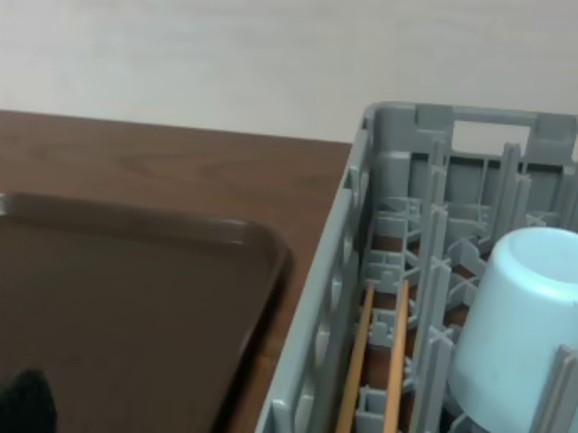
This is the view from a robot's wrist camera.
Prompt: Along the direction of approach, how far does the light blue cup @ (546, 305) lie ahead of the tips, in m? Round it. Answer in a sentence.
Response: The forward distance from the fingertips along the gripper's axis to the light blue cup @ (546, 305) is 0.12 m.

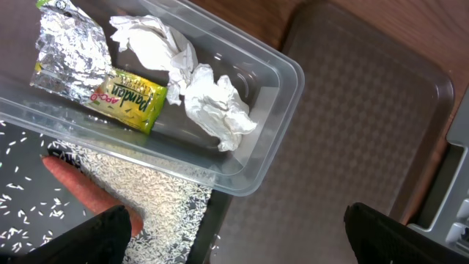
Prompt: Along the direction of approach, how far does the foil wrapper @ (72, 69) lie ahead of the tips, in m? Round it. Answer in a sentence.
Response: The forward distance from the fingertips along the gripper's axis to the foil wrapper @ (72, 69) is 0.17 m.

